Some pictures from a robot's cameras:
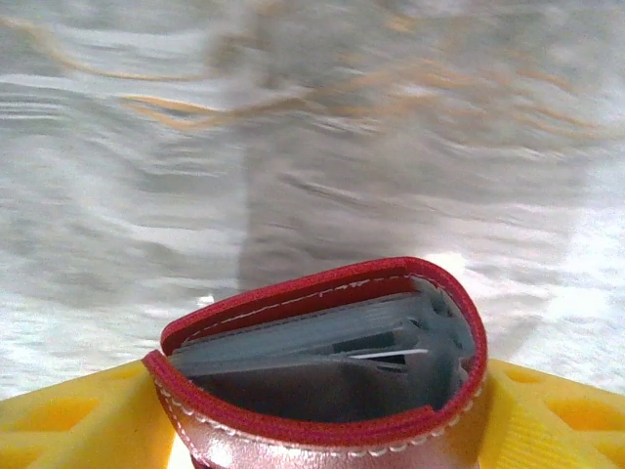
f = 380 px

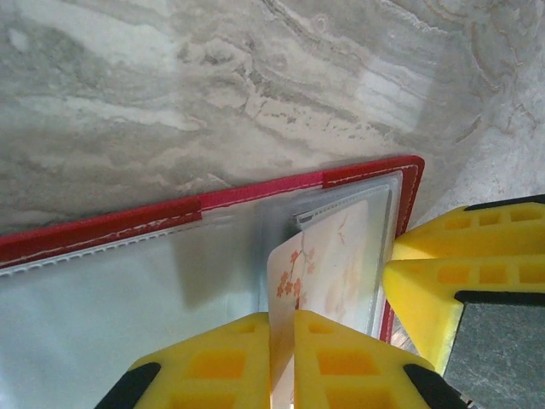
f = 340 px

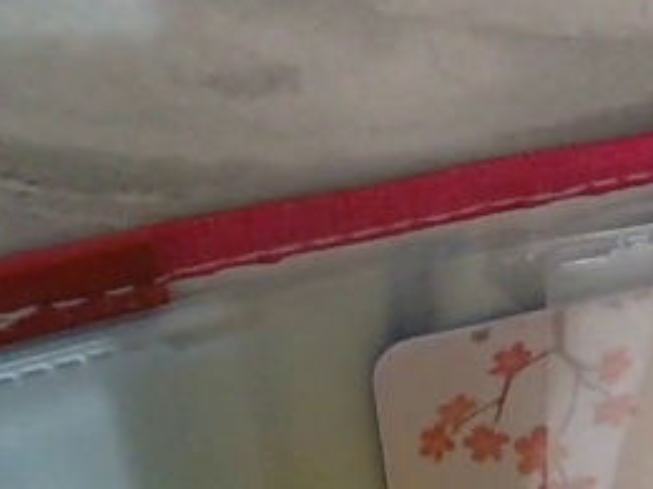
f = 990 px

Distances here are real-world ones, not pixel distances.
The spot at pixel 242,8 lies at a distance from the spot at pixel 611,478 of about 2in.
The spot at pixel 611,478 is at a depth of 3in.
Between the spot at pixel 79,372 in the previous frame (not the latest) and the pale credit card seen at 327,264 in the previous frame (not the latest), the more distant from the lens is the pale credit card seen at 327,264 in the previous frame (not the latest).
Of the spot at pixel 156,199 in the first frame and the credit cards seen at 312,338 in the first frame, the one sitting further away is the spot at pixel 156,199 in the first frame.
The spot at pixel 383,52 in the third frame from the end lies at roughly 4in from the camera.
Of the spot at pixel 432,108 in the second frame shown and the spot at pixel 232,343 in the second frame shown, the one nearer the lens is the spot at pixel 232,343 in the second frame shown.
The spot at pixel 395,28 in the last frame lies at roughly 3in from the camera.
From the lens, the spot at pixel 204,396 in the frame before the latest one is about 2in away.
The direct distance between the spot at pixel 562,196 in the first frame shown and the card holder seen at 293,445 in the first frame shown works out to 4in.
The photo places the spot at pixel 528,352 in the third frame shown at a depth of 3in.
